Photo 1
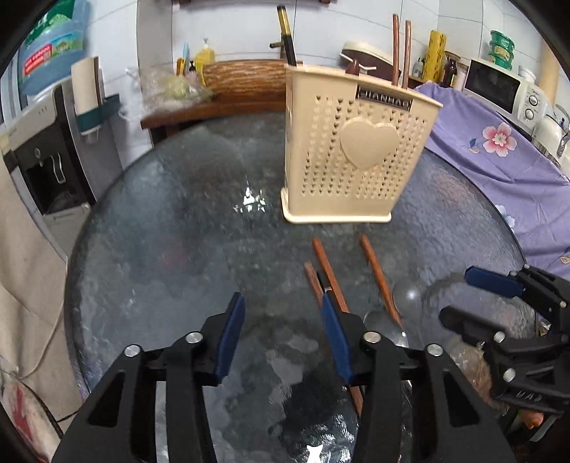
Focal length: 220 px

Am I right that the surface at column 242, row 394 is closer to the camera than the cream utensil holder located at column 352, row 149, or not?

yes

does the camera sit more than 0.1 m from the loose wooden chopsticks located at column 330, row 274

yes

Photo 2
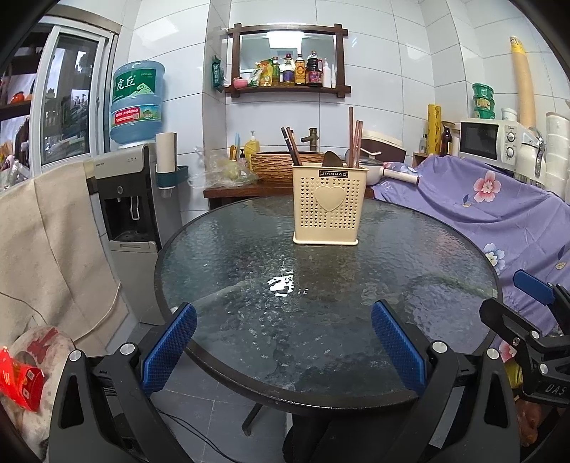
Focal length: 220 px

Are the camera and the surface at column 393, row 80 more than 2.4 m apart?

no

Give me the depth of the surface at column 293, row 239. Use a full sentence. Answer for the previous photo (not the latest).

The distance between the lens and the surface at column 293, row 239 is 0.222 m.

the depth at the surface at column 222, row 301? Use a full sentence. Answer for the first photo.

The distance from the camera to the surface at column 222, row 301 comes out to 0.173 m.

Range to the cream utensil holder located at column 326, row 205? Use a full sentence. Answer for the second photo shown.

Measured from the camera, the cream utensil holder located at column 326, row 205 is 0.400 m away.

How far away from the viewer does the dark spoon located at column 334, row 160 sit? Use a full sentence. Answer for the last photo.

From where the picture was taken, the dark spoon located at column 334, row 160 is about 0.398 m away.

